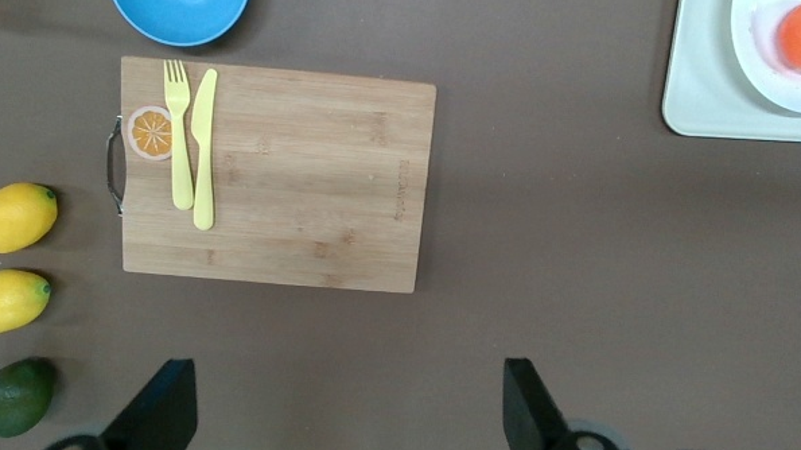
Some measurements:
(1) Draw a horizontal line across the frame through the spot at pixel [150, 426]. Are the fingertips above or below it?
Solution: Above.
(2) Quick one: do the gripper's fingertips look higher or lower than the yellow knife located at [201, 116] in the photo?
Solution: Lower.
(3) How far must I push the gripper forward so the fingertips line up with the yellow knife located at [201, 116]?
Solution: 0.392 metres.
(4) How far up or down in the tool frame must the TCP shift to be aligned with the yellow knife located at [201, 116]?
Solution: Up by 0.087 metres.
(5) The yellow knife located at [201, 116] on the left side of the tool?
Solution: Yes.
